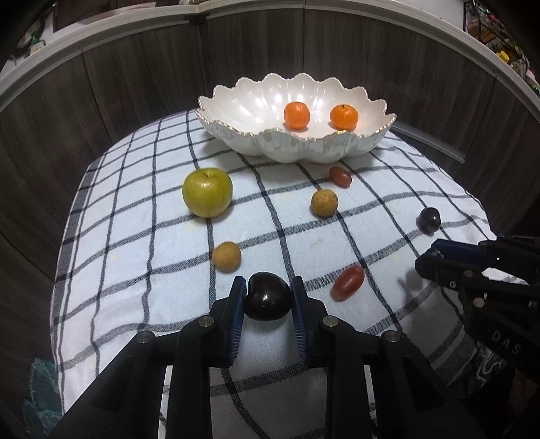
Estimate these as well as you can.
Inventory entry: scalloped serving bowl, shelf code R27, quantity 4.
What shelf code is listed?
Shelf code R27

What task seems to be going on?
A robot seems to be picking up items from a table.

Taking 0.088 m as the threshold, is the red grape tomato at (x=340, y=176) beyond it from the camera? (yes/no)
yes

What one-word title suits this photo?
Robotics

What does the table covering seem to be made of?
It seems to be made of fabric.

